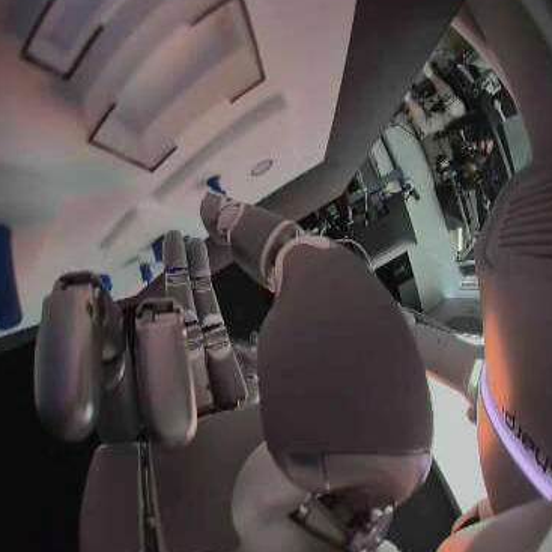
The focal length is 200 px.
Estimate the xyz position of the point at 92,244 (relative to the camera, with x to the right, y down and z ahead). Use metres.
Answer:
(-0.150, -0.023, 0.124)

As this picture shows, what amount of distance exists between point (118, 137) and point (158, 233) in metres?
0.135

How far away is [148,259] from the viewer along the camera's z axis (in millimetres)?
232

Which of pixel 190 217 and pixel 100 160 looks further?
pixel 190 217

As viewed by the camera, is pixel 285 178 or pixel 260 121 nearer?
pixel 260 121

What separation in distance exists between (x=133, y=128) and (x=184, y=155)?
6.0 cm

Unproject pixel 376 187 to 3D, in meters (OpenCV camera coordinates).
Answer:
(0.745, -0.521, 1.358)

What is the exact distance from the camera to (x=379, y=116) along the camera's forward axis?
222 millimetres

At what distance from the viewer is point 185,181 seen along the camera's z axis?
13.3cm

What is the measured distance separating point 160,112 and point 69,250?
0.412 feet

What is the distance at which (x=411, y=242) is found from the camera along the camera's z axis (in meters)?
1.346

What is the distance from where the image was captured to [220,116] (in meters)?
0.106

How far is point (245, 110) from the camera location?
4.43 inches

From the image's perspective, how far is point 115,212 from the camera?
0.116 meters

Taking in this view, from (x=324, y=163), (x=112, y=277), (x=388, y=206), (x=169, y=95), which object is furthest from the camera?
(x=388, y=206)

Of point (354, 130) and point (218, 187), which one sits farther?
point (354, 130)

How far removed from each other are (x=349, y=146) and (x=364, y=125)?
0.048 metres

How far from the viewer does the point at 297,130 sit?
0.167 meters

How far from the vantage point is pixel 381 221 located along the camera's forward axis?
1.418m

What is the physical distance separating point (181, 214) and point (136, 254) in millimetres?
79

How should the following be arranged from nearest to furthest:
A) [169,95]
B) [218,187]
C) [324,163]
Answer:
[169,95] < [218,187] < [324,163]

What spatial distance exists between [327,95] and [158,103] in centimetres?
13.3

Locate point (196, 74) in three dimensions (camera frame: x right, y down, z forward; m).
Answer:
(-0.028, -0.063, 0.060)
